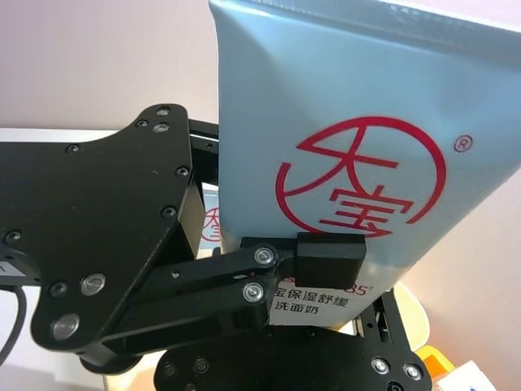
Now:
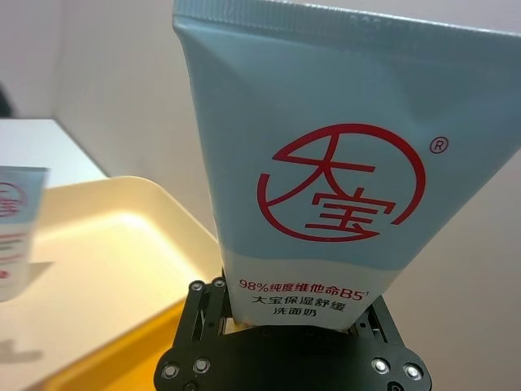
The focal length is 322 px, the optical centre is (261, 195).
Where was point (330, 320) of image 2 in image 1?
moved
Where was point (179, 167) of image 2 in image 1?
hidden
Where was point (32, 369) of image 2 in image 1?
out of view
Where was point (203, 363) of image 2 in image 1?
moved
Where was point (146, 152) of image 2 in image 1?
hidden
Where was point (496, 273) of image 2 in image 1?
out of view
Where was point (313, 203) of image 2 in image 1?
moved
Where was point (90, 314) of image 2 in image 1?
hidden
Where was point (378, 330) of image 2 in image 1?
on the gripper
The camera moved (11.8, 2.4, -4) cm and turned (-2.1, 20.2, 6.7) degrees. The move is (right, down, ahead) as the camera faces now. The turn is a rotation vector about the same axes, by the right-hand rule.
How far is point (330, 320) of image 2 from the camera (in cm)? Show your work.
Same point in image 1: it moved, so can't triangulate
Estimated depth ~ 11.6 cm
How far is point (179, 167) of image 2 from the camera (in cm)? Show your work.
Same point in image 1: hidden, so can't triangulate
Estimated depth ~ 51.1 cm
